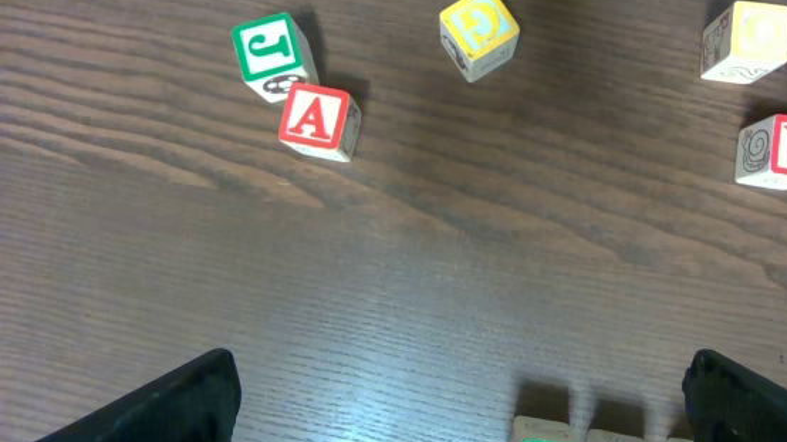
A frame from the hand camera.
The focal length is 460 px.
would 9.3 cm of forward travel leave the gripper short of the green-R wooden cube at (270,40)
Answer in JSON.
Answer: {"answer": true}
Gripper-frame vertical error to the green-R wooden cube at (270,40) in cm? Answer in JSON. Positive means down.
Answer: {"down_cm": -5.0}
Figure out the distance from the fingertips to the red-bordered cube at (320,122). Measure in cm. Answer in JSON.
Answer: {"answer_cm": 16.3}
